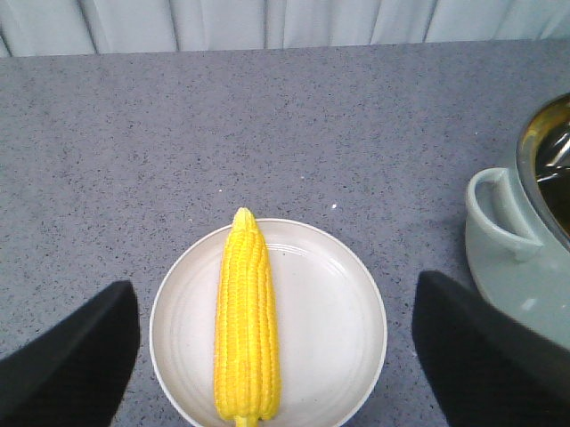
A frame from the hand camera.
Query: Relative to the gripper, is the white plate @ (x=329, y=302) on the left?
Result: no
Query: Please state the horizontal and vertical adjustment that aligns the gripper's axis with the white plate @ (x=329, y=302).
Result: 5.4 centimetres right, 16.4 centimetres down.
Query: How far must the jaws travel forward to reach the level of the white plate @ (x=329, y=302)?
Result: 23.4 centimetres.
